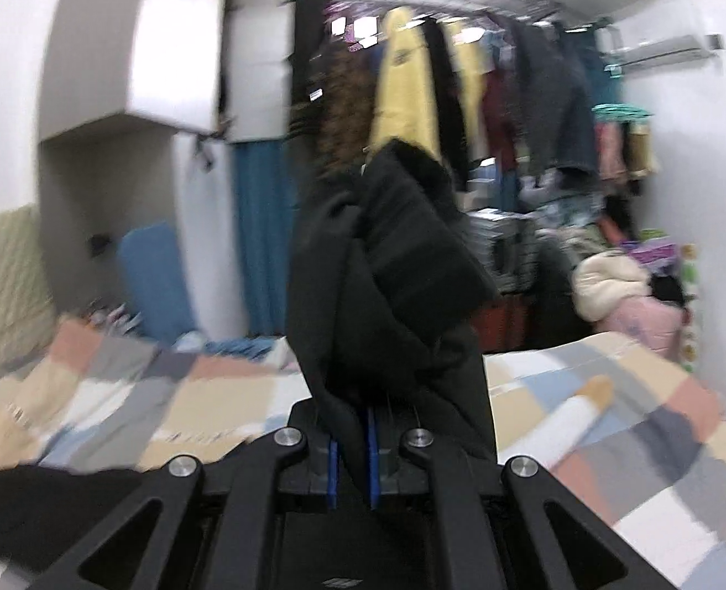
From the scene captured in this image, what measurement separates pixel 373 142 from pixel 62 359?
44.81 inches

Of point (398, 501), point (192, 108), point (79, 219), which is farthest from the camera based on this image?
point (192, 108)

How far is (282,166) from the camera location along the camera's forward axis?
185.9cm

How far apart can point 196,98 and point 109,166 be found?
485mm

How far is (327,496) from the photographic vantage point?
0.212 feet

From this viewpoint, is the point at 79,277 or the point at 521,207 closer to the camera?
the point at 79,277

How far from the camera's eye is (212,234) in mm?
1545

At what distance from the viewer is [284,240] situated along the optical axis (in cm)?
200.4

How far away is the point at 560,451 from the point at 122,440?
816 millimetres

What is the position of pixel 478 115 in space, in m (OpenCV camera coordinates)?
(0.533, -0.813, 1.336)

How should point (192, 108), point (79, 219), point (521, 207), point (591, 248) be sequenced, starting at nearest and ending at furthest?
point (79, 219) < point (192, 108) < point (591, 248) < point (521, 207)

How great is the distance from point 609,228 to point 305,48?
5.749 feet

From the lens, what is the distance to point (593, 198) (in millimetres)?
1465

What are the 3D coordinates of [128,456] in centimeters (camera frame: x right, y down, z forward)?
(-44.0, 31.2, 47.7)

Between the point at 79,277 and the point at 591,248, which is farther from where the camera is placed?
the point at 591,248

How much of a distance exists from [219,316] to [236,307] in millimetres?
269

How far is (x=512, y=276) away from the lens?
65.83 inches

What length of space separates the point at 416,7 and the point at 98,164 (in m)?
1.70

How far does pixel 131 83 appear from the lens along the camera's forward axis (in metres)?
0.70

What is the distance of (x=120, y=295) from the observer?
1.25 meters

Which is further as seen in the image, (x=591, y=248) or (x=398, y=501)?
(x=591, y=248)

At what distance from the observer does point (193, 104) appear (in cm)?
116.1

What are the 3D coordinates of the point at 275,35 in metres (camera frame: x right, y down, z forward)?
(-0.504, -1.527, 1.530)
